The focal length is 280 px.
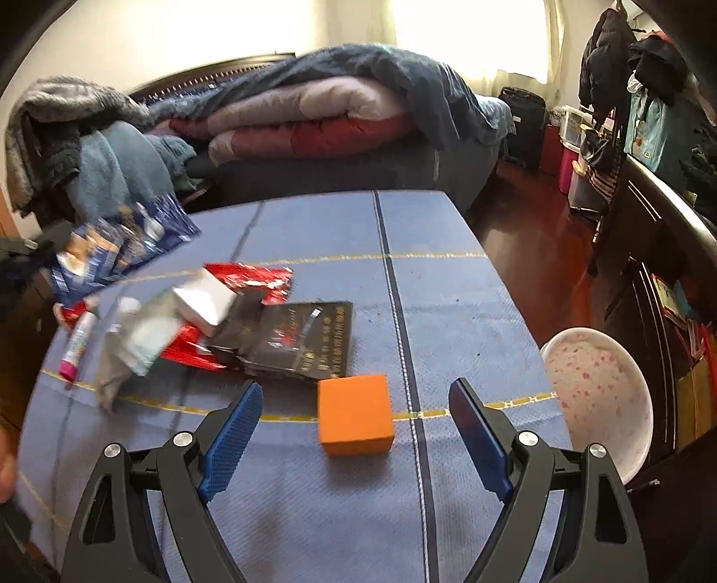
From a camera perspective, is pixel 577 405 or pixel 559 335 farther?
pixel 577 405

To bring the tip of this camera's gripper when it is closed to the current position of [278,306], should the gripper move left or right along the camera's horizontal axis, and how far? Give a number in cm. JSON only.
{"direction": "left", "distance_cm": 5.2}

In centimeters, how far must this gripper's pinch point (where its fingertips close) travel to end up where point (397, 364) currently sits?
6.1

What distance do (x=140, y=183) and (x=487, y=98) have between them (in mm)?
1489

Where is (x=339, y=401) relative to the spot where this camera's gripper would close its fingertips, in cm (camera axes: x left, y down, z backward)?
(0.9, 1.0, -0.2)

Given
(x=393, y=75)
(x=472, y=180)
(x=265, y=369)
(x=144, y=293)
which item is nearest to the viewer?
(x=265, y=369)

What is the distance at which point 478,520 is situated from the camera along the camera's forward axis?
0.350ft

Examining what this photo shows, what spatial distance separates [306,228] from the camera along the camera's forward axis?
31.0 centimetres

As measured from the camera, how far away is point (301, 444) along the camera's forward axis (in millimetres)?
148

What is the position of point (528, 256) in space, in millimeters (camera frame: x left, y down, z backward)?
(-808, -241, -1076)

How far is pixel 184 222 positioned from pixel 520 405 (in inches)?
11.53

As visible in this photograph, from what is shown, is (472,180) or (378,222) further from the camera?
(472,180)

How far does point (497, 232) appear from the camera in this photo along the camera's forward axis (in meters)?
1.21

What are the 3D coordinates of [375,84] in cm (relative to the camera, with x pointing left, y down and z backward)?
(-3.5, -37.2, -34.2)

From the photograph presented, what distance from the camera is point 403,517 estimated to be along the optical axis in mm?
115

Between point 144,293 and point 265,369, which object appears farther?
point 144,293

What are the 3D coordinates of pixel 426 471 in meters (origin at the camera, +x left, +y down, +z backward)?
(-0.041, 0.092, -0.132)

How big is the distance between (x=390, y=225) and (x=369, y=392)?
222 mm

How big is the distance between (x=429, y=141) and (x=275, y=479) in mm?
509

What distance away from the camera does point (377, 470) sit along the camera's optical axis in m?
0.14

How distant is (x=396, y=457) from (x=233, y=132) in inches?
29.68

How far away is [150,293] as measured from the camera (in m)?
0.26

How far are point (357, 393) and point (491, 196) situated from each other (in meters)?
1.77

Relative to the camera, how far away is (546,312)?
2.801 feet

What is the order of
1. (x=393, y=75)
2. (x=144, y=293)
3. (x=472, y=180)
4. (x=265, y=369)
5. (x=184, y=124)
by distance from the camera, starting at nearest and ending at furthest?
(x=265, y=369), (x=144, y=293), (x=393, y=75), (x=184, y=124), (x=472, y=180)

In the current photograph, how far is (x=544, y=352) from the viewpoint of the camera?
0.26 meters

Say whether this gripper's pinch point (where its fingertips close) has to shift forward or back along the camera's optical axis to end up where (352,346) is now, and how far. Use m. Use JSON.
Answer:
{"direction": "forward", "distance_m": 0.066}
